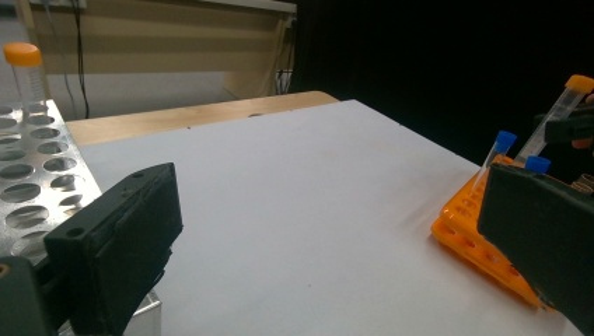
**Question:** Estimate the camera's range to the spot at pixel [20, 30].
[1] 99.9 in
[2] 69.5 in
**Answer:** [1]

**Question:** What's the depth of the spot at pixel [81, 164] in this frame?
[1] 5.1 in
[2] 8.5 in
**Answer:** [2]

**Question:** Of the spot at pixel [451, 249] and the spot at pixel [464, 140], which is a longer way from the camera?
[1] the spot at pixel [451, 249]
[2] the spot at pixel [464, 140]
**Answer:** [2]

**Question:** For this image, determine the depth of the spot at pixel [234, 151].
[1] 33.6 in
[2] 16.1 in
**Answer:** [2]

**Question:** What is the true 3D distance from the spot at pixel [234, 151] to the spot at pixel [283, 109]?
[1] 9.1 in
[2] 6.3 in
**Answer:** [1]

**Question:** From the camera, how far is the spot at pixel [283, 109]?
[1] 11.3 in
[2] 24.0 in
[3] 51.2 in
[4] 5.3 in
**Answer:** [2]

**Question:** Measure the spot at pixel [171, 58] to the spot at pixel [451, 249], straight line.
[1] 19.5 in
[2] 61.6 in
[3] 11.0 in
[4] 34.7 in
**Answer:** [2]

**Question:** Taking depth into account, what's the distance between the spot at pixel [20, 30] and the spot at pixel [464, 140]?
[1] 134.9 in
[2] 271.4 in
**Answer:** [1]

